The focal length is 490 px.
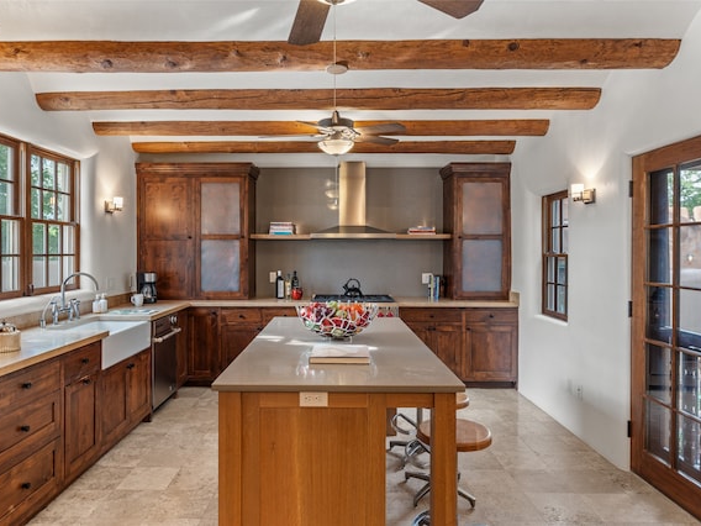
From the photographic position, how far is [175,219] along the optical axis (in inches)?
212

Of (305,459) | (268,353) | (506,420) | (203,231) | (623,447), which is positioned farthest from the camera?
(203,231)

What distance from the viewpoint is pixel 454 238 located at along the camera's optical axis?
18.0ft

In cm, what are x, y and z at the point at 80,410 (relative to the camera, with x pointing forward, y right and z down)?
(304, -169, 93)

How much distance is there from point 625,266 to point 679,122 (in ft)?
3.14

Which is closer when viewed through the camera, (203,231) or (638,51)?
(638,51)

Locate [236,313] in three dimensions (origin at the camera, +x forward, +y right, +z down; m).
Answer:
(5.21, -1.22, 0.53)

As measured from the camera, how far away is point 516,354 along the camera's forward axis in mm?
5313

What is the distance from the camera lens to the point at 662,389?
9.99ft

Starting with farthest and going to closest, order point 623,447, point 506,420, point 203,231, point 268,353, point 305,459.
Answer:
point 203,231 > point 506,420 > point 623,447 > point 268,353 > point 305,459

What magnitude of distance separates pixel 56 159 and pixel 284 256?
263 centimetres

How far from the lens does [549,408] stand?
14.8 ft

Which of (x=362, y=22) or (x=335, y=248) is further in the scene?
(x=335, y=248)

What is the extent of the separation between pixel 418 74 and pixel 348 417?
2562 mm

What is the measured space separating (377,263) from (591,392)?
2.86m

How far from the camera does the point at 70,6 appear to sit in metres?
2.55

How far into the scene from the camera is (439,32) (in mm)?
2844

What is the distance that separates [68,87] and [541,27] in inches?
131

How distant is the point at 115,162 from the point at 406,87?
3035mm

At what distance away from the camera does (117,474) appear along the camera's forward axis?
3.16 meters

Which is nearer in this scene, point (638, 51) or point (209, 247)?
point (638, 51)

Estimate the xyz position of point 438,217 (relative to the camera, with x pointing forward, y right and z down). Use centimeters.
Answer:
(603, 107, -55)

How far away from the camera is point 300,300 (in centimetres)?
557
